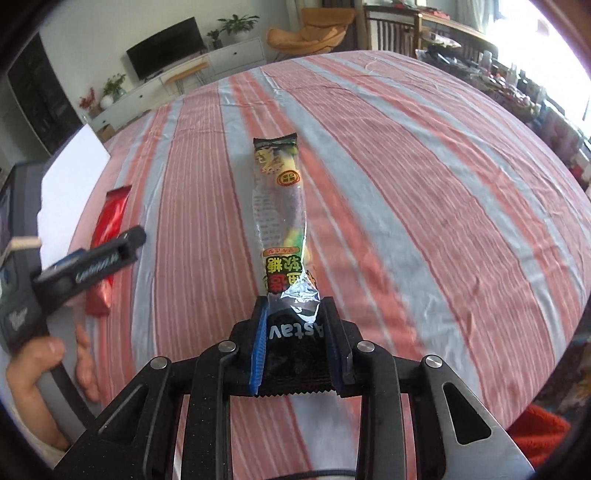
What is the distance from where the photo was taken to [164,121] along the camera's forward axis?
13.52 inches

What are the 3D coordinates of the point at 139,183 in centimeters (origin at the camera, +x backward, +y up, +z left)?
(-23.8, 7.8, 19.8)

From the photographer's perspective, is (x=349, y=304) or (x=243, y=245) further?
(x=243, y=245)

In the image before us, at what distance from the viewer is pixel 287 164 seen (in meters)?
0.15

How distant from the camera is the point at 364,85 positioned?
0.29 m

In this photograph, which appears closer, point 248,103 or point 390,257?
point 390,257

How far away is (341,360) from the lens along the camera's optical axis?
0.07 meters

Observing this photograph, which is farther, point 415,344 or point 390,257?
point 390,257

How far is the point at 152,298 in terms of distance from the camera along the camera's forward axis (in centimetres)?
14.8

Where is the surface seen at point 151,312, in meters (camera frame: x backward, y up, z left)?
(-0.142, -0.052, 0.106)

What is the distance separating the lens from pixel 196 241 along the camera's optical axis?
6.64 inches

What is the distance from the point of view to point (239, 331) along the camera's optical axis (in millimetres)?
87

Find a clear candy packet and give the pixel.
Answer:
(280, 214)

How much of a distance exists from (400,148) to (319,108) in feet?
0.41

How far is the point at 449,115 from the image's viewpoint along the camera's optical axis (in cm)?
21.9

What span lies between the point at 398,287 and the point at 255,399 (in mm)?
106

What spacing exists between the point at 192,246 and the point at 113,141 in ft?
1.61

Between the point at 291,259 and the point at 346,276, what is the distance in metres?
0.04
